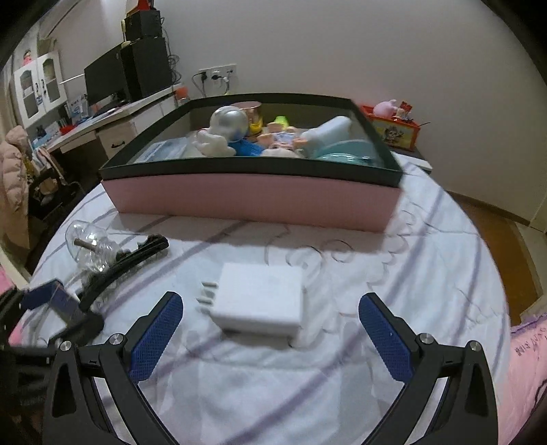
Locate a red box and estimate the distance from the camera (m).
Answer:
(392, 128), 0.855 m

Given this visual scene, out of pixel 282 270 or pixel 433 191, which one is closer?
pixel 282 270

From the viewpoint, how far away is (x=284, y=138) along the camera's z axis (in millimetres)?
189

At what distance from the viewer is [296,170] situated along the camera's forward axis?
0.435ft

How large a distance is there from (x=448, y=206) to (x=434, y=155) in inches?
54.82

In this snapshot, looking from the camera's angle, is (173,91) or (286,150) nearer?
(286,150)

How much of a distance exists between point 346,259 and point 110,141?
1203 mm

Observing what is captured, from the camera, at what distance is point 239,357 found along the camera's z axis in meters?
0.103

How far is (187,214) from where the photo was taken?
7.07 inches

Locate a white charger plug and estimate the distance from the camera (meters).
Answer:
(263, 301), 0.108 meters

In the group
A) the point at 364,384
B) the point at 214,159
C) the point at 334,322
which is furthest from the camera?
the point at 214,159

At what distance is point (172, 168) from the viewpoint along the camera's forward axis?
145 millimetres

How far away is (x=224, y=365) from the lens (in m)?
0.100

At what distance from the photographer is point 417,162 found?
825mm

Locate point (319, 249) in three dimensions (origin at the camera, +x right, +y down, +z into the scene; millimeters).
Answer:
(36, 11, 150)

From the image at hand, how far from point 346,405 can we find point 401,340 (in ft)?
0.176

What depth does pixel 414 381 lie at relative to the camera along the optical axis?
0.137 ft

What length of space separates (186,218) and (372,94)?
1.263 m

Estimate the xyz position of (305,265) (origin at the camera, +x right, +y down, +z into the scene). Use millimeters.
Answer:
(25, 21, 142)
